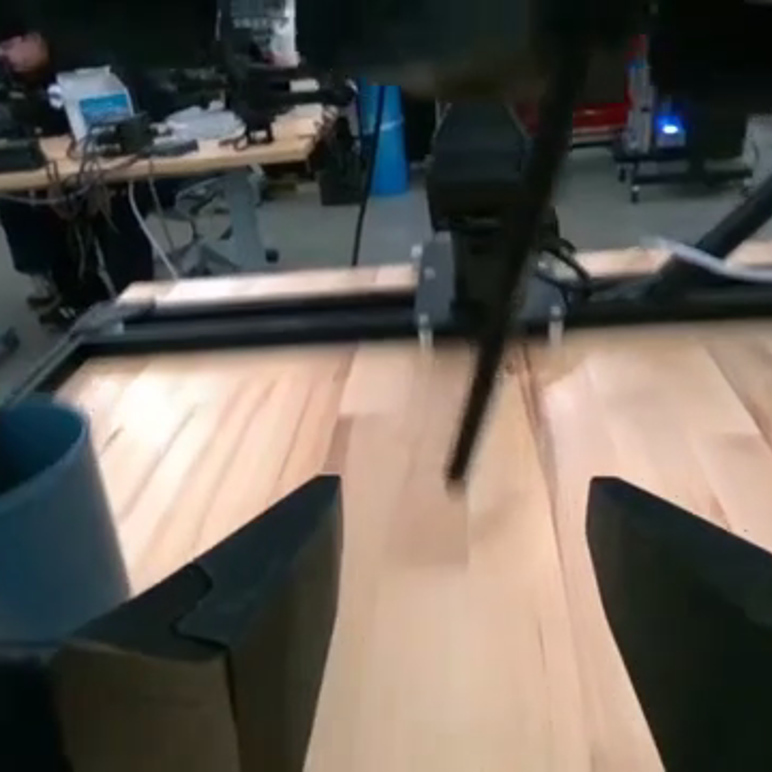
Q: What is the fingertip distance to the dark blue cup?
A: 21.4 cm.
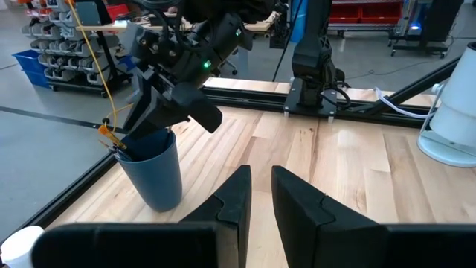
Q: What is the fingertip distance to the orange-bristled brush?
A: 28.7 cm.
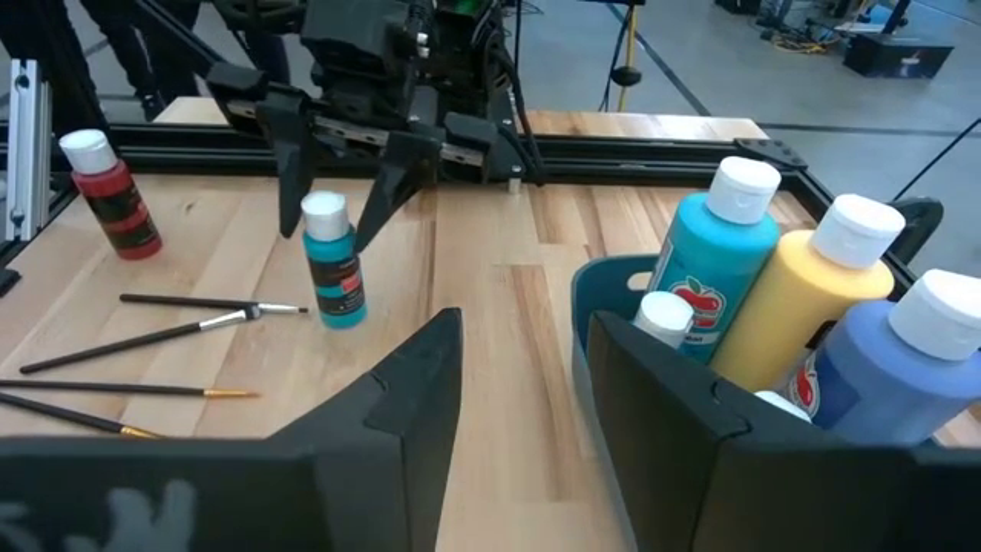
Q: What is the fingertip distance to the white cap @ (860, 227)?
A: 17.8 cm.
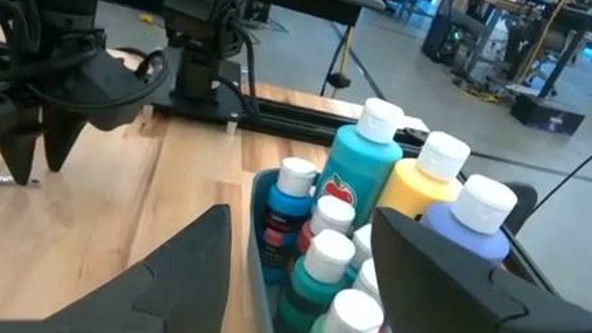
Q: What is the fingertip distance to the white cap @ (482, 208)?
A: 16.6 cm.
